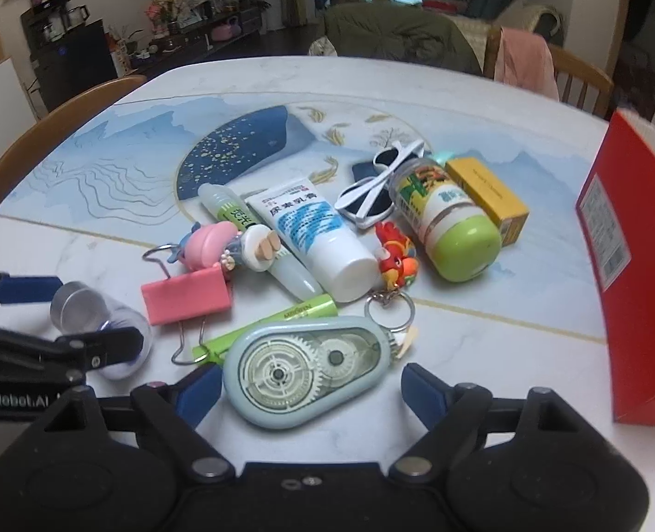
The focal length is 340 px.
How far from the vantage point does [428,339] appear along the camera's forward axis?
186mm

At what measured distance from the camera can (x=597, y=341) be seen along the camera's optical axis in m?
0.177

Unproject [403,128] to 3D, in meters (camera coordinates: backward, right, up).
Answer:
(-0.344, 0.082, 0.148)

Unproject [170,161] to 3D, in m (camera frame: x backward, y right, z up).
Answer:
(-0.324, -0.163, 0.112)

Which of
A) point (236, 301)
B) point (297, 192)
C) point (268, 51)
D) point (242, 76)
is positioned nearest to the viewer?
point (236, 301)

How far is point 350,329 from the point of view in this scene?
0.549ft

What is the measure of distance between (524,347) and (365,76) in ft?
1.416

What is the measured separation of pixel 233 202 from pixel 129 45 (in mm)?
3063

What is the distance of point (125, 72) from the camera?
203.6cm

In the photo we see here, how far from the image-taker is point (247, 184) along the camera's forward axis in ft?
0.936

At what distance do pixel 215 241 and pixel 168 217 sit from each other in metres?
0.096

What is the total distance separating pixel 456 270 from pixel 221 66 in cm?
58.0

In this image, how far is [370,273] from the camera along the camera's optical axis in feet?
0.626

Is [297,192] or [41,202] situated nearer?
[297,192]

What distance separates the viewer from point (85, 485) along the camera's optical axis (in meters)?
0.039

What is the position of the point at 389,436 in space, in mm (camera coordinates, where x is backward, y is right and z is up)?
(-152, 31, -83)

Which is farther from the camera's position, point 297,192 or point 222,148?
point 222,148

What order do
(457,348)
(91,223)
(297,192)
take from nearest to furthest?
(457,348), (297,192), (91,223)

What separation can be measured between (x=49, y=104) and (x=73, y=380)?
8.375 feet

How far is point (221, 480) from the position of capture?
5.0cm

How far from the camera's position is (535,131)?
35.9cm

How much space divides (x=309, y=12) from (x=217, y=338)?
5124 millimetres
